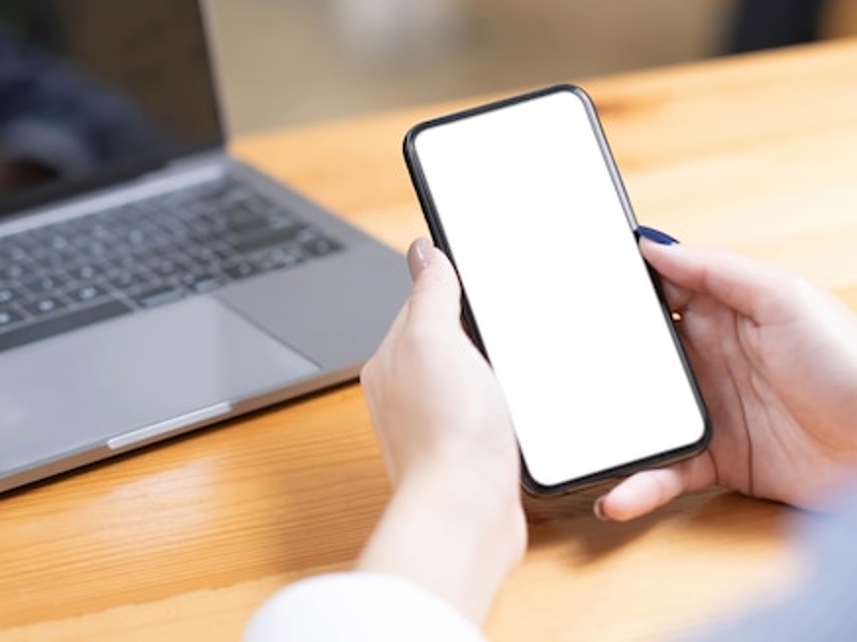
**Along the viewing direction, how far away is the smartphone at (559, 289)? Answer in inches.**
35 in.

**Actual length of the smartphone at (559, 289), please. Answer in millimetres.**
140 mm.

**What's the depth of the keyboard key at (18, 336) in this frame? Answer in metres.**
0.99 m.

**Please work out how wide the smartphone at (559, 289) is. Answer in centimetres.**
7 cm.

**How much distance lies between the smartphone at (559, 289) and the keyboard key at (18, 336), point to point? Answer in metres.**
0.23 m.

